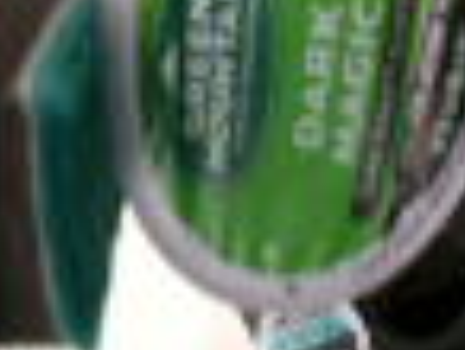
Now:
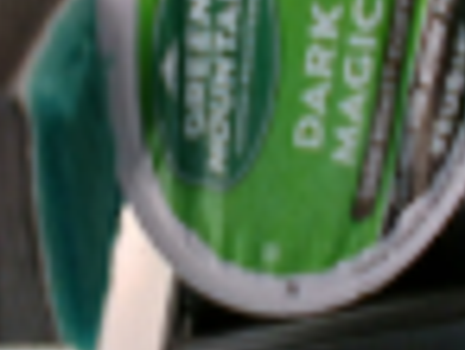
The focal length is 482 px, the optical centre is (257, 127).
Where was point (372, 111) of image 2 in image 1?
moved
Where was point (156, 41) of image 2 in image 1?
moved
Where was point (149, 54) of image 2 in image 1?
moved
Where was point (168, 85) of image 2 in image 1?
moved
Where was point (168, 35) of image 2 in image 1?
moved
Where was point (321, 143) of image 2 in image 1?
moved
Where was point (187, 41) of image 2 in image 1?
moved
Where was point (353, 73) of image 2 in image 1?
moved
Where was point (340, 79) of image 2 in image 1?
moved
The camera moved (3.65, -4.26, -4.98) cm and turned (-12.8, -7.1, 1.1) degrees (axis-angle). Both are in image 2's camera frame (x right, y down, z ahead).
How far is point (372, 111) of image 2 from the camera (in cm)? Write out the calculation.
Same point in image 1: it moved, so can't triangulate
Depth by eye ≈ 9.8 cm
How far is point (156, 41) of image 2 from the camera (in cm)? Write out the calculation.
Same point in image 1: it moved, so can't triangulate
Depth by eye ≈ 8.5 cm
